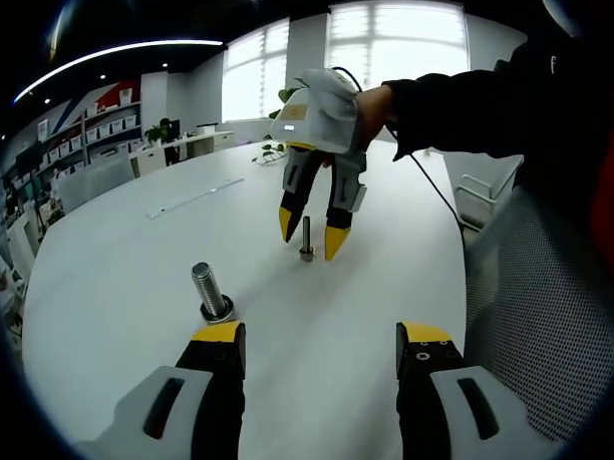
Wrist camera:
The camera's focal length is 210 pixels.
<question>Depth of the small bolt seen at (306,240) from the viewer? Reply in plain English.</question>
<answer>It's about 0.27 m away.</answer>
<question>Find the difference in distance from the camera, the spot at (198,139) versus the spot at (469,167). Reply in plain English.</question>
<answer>It's 1.12 m deeper.</answer>
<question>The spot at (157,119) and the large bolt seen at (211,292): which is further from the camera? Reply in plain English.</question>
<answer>The spot at (157,119) is further.</answer>
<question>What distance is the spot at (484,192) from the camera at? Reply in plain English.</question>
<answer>It's about 1.31 m away.</answer>
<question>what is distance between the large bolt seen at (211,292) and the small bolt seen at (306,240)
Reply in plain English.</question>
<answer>~0.14 m</answer>
